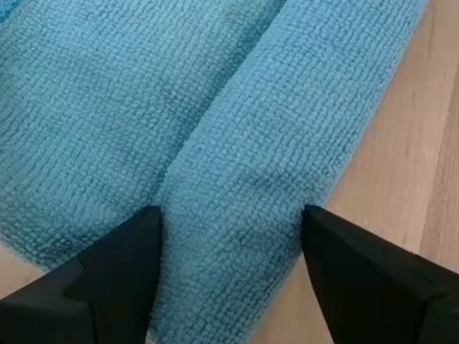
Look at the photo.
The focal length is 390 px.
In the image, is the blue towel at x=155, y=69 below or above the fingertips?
above

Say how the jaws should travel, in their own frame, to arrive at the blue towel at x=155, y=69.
left 0.021 m; up 0.040 m; forward 0.023 m

